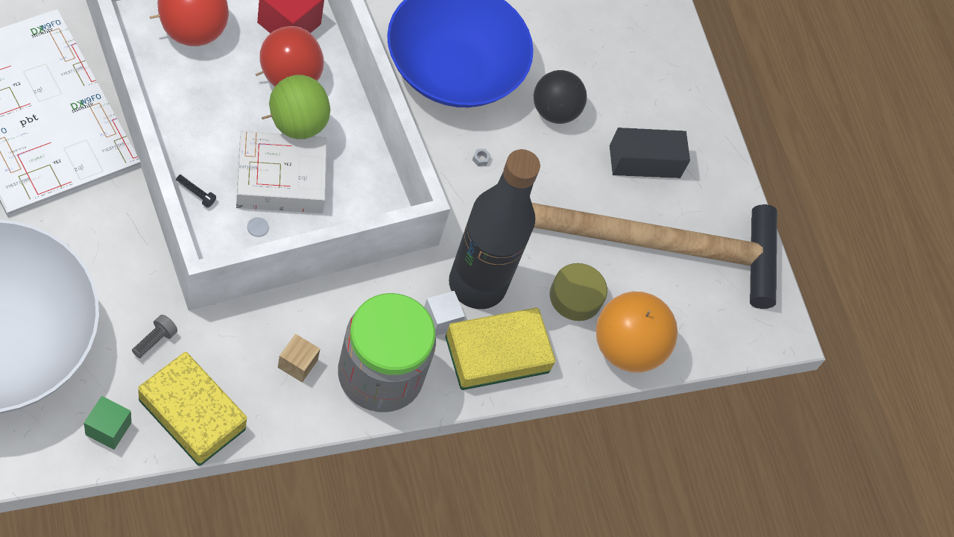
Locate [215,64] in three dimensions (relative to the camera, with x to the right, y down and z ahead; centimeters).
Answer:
(-27.3, -21.3, 162.4)

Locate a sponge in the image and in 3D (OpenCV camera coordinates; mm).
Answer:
[499, 348], at (22, 77, 1501)

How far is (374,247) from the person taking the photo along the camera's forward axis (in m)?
1.524

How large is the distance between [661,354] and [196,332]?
0.447m

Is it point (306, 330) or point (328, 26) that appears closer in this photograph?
point (306, 330)

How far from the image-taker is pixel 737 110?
2862mm

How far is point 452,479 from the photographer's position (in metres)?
2.435

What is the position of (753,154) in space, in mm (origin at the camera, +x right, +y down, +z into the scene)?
(503, -206, 2822)

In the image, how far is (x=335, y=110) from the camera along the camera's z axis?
1.624 metres

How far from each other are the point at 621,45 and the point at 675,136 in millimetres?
150

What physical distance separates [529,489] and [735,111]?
2.800ft

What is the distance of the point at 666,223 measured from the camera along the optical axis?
1.634 metres

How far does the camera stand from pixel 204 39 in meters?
1.592

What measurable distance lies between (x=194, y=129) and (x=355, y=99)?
0.563 ft

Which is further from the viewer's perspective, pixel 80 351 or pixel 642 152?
pixel 642 152

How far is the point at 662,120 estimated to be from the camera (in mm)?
1694

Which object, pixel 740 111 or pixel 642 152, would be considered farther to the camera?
pixel 740 111

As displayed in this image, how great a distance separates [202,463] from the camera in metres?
1.423
